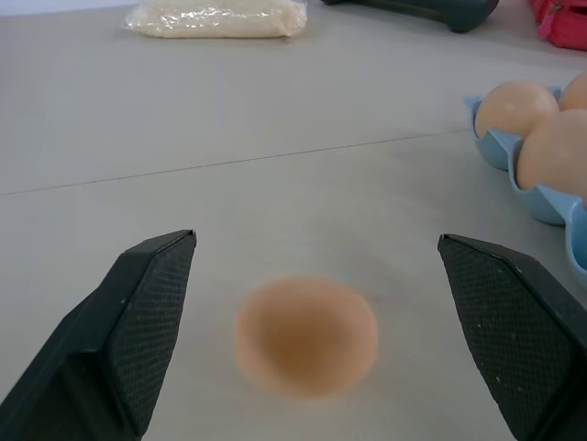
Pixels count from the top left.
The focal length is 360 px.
Q: Between the loose egg located at x=304, y=337 and the surface at x=541, y=44, which is at greater depth?
A: The surface at x=541, y=44
Q: the depth at the surface at x=524, y=95? A rough figure will do.
A: 18 centimetres
Q: Camera distance of the surface at x=514, y=288? A rough figure will do.
A: 7 centimetres
Q: How distant is the loose egg located at x=304, y=337 from the surface at x=522, y=328? A rough figure will do.
A: 7 centimetres
Q: Please verify whether the lens is less than 20 centimetres from the surface at x=522, y=328. Return a boolean.
A: True
Q: How far off is the surface at x=577, y=227 from whoever took this picture? A rough figure will do.
A: 15 centimetres
Q: Estimate how far from the lens the surface at x=503, y=288 is. A rough figure will do.
A: 7 centimetres
